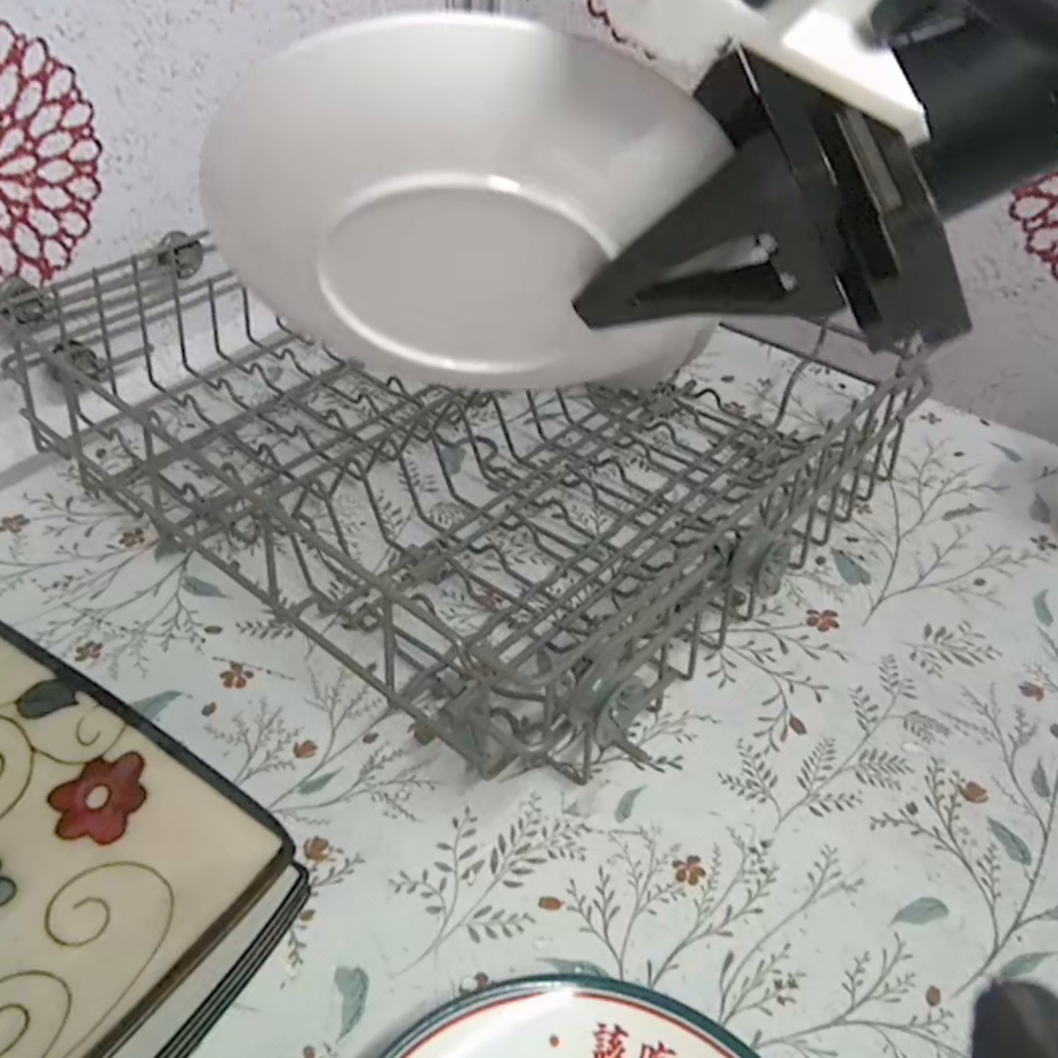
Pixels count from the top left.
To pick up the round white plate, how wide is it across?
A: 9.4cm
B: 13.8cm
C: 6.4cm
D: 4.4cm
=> B: 13.8cm
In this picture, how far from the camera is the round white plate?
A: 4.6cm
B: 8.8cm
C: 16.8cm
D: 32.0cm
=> D: 32.0cm
